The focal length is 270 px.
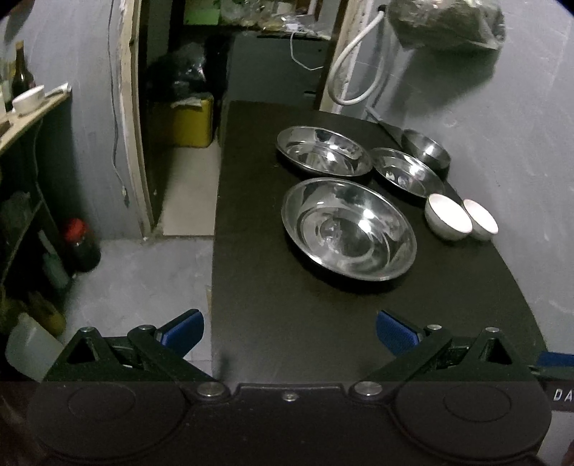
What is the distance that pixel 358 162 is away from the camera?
0.437 m

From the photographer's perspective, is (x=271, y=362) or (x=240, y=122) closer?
(x=271, y=362)

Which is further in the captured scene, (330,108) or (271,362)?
(330,108)

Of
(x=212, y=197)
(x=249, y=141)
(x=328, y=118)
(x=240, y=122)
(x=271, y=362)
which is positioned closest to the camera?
(x=271, y=362)

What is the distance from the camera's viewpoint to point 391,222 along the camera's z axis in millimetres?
328

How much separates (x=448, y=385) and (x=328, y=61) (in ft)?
3.437

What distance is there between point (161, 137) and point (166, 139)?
1.64 inches

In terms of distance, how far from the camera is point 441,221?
33.6 centimetres

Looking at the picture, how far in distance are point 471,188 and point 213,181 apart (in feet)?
4.577

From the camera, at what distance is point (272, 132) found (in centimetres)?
48.4

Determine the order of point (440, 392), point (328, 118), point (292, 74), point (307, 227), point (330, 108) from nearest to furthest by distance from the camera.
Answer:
point (440, 392) < point (307, 227) < point (328, 118) < point (330, 108) < point (292, 74)

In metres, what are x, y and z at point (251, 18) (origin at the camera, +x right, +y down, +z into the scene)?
(-0.289, -1.645, 1.393)

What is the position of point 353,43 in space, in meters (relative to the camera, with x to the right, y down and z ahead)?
(0.177, -0.579, 0.589)

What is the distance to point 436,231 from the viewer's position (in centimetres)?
35.7

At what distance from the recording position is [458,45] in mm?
357

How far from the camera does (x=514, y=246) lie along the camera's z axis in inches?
14.21

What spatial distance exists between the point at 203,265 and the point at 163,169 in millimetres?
829

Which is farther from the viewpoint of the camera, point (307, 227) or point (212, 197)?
point (212, 197)

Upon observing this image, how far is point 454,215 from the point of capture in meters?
0.366

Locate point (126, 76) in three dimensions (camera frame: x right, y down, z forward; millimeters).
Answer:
(-547, -563, 623)

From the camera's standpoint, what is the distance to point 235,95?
1.111 m

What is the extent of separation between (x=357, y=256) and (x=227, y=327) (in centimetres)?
15.8
